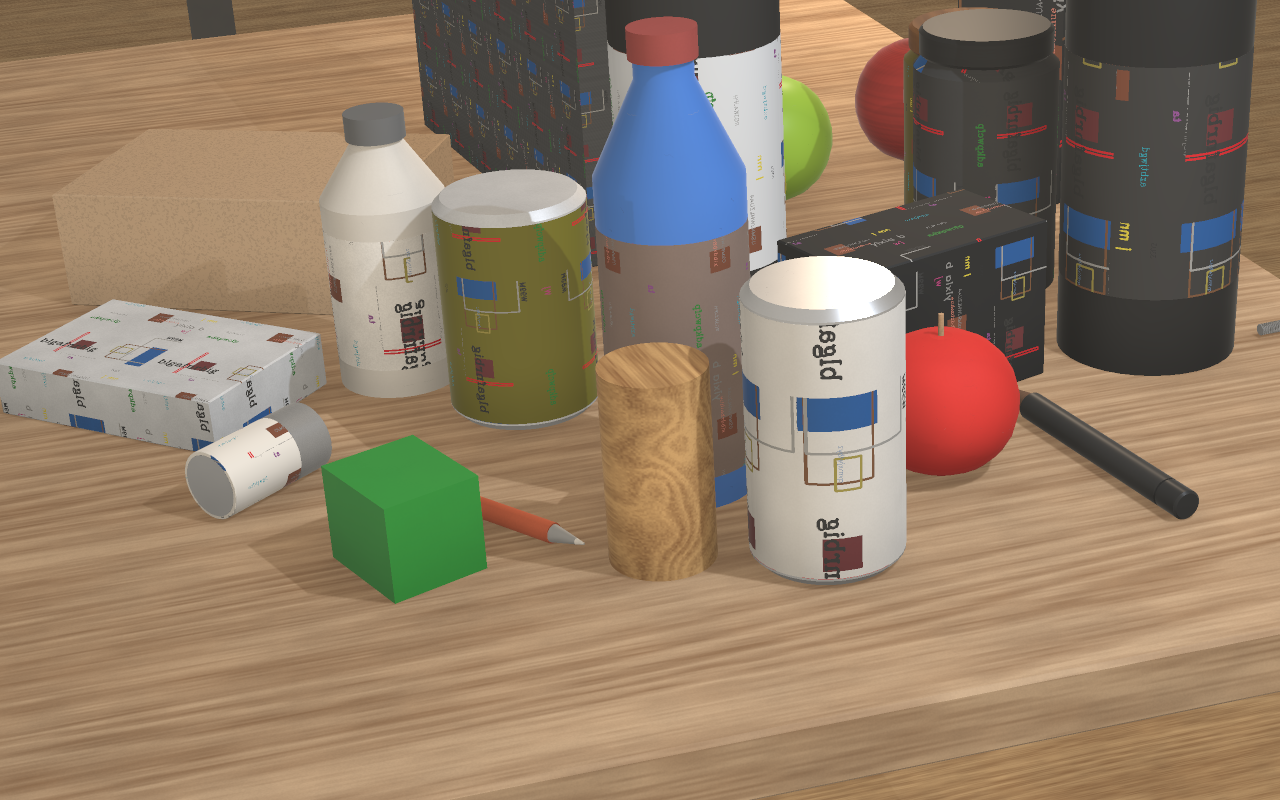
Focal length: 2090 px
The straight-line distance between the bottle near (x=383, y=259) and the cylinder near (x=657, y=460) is 9.5 inches.
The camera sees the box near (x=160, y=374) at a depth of 40.2 inches.
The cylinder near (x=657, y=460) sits 33.2 inches from the camera.
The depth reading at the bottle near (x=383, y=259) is 40.2 inches.
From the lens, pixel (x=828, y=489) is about 32.8 inches away.
